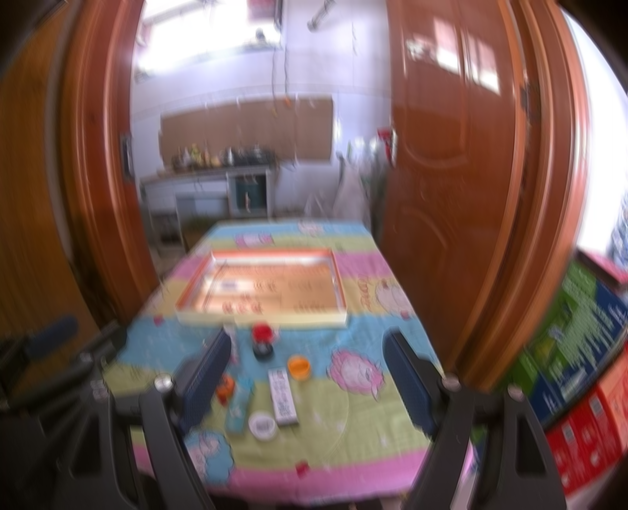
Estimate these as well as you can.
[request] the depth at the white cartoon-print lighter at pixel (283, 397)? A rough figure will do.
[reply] 267 mm from the camera.
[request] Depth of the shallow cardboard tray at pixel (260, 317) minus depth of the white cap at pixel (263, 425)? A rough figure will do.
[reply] The shallow cardboard tray at pixel (260, 317) is farther by 145 mm.
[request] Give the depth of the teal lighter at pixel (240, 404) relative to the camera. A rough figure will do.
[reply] Roughly 255 mm.
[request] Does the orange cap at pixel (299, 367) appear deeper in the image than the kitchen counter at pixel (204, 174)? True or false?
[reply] false
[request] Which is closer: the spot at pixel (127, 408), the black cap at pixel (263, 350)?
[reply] The spot at pixel (127, 408) is nearer the lens.
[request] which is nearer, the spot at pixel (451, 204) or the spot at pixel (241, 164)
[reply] It's the spot at pixel (451, 204).
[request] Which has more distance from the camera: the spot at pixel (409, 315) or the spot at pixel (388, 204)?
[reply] The spot at pixel (388, 204) is further.
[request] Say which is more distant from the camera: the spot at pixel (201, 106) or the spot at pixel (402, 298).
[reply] That would be the spot at pixel (201, 106).
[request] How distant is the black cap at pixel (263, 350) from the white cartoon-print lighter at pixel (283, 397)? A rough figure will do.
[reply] Straight line: 87 mm.
